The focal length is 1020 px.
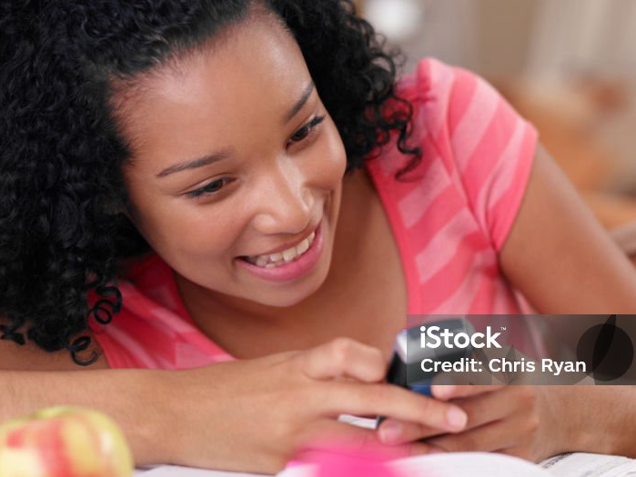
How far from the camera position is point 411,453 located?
0.76 m

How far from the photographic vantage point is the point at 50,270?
3.20 ft

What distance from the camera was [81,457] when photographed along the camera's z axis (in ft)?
2.05

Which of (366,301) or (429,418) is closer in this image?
(429,418)

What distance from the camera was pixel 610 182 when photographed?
4248mm

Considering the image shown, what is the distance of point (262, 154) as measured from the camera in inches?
34.4

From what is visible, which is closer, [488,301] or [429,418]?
[429,418]

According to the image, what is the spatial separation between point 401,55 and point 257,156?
445 millimetres

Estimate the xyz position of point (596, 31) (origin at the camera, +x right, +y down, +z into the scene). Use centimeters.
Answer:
(143, -106, 523)

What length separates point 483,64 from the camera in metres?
5.84

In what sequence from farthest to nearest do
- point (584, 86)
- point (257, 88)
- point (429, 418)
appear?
point (584, 86) > point (257, 88) > point (429, 418)

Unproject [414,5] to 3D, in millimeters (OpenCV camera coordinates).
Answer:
(506, -1222, 5350)

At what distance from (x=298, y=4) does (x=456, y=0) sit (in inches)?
183

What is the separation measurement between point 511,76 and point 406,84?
16.0 ft

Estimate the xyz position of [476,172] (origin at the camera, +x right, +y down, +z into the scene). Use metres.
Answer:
(0.17, -0.07, 1.13)

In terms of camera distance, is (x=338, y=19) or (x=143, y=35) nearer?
(x=143, y=35)

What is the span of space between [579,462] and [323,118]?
1.26 ft

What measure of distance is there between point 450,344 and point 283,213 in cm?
24

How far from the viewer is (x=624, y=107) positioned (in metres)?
4.75

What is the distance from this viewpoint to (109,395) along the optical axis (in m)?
0.85

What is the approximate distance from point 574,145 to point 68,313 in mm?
2887

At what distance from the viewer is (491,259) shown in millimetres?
1133

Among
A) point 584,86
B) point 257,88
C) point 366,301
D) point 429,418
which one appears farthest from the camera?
point 584,86
